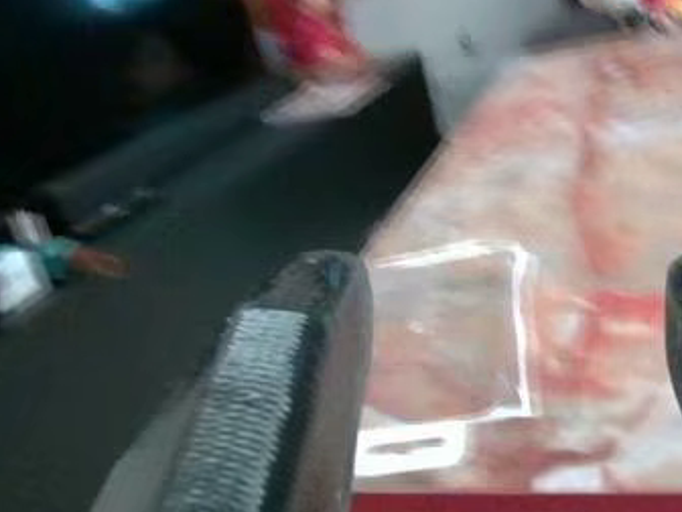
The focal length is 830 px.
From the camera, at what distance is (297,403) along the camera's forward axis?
0.213 ft

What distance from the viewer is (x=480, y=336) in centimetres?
42.5

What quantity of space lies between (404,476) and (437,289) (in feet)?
0.537

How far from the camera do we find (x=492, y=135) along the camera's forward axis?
0.778m

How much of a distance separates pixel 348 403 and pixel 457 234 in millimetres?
499

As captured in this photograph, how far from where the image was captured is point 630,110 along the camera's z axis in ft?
2.438

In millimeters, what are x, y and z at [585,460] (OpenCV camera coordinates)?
(98, 82, 324)

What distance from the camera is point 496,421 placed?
13.98 inches

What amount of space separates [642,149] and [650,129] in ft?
0.186

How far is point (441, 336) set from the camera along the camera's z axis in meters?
0.436

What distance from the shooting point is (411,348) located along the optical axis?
43.3 centimetres

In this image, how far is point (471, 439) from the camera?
1.143 feet

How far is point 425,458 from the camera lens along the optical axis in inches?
13.56

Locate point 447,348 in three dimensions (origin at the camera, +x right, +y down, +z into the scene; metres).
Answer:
(0.055, 0.047, 0.423)

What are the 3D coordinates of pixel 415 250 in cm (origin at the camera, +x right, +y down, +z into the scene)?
(5.1, -0.4, 56.1)
